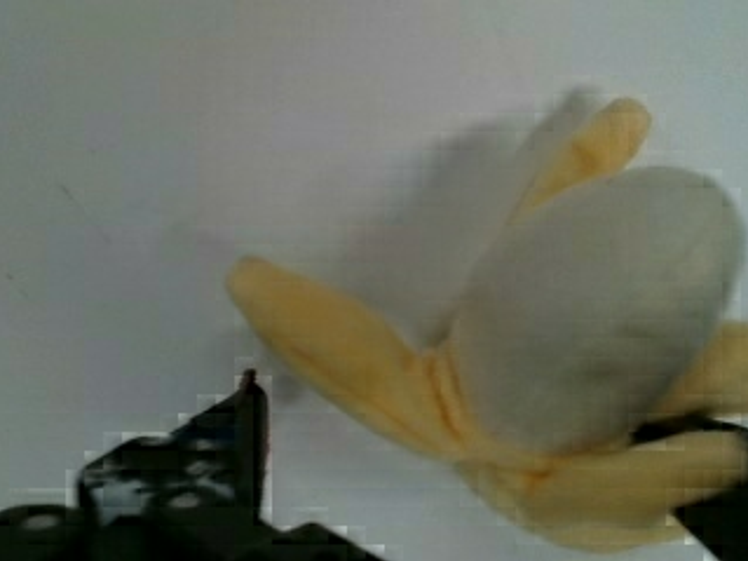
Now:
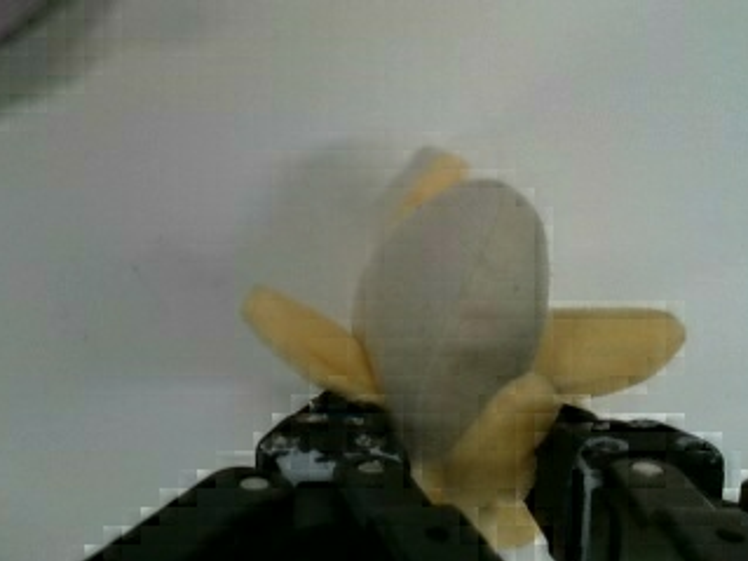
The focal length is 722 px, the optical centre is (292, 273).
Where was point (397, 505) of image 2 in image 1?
on the gripper
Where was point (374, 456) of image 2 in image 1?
on the gripper
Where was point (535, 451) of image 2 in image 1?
on the gripper
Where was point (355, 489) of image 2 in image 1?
on the gripper
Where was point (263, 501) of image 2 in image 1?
on the gripper
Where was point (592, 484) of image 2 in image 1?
on the gripper
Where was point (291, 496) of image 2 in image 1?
on the gripper
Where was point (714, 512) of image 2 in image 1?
on the gripper
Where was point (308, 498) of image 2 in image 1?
on the gripper
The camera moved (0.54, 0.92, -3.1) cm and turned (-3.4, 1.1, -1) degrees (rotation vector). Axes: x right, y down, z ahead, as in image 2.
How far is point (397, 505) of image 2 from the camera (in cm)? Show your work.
In image 1: it moves with the camera, so can't triangulate
Estimated depth ≈ 9.8 cm
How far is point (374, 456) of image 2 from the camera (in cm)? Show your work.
In image 1: it moves with the camera, so can't triangulate
Estimated depth ≈ 11.9 cm
